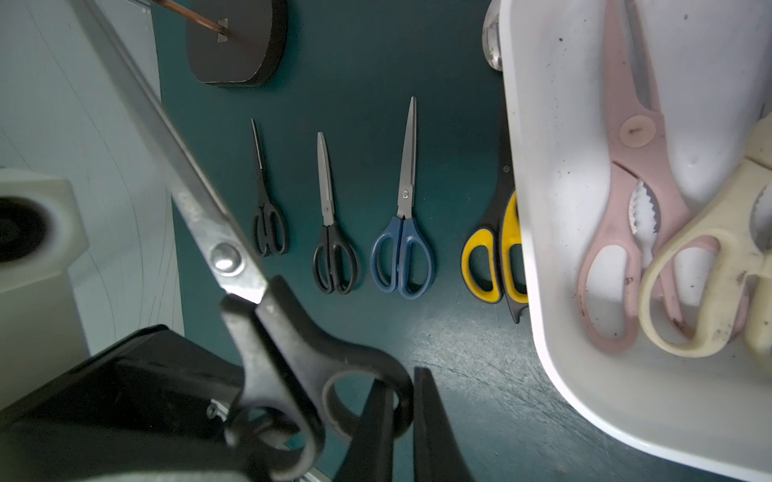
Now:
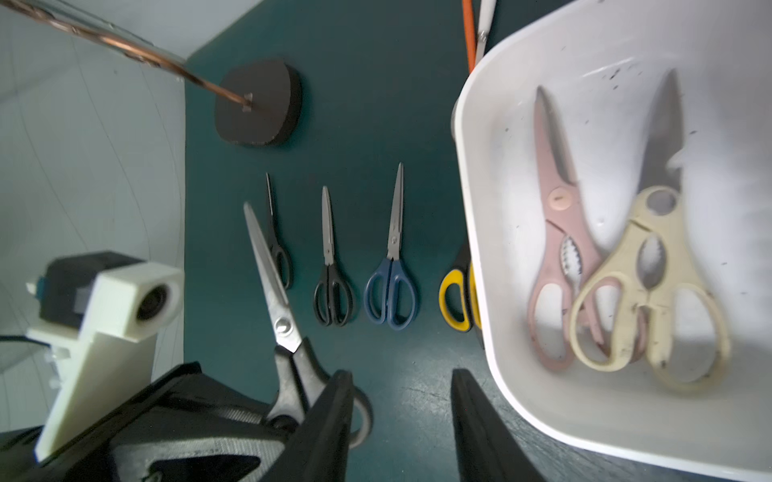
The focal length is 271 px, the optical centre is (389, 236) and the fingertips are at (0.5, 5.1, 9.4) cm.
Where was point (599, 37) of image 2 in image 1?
out of view
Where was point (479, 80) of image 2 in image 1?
out of view
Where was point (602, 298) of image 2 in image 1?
[682, 264]
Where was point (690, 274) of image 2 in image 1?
out of view
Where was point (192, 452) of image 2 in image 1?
out of view
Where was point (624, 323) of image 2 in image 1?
[723, 297]
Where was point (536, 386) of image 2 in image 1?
[588, 369]
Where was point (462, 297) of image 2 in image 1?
[491, 261]
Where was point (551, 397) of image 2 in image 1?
[605, 383]
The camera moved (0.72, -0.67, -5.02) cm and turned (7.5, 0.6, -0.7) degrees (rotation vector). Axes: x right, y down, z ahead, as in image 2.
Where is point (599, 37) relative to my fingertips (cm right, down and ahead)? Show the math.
Same point in image 1: out of view, so can't triangulate
Depth ≈ 19.0 cm
Right of the camera ≈ 14.8 cm
Down from the camera ≈ -13.1 cm
From the fingertips = (right, down, depth) - fingertips = (14.8, -13.1, 19.0) - (0.5, 5.1, 9.4) = (14.3, -18.2, 9.6) cm
If I closed now, would that point be between the fingertips? no
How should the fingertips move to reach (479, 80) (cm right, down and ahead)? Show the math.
Same point in image 1: out of view, so can't triangulate
Depth ≈ 19.8 cm
Right of the camera ≈ 6.6 cm
Down from the camera ≈ -10.7 cm
From the fingertips = (right, down, depth) - fingertips = (6.6, -10.7, 19.8) - (0.5, 5.1, 9.4) = (6.1, -15.8, 10.4) cm
If I closed now, would that point be between the fingertips? no
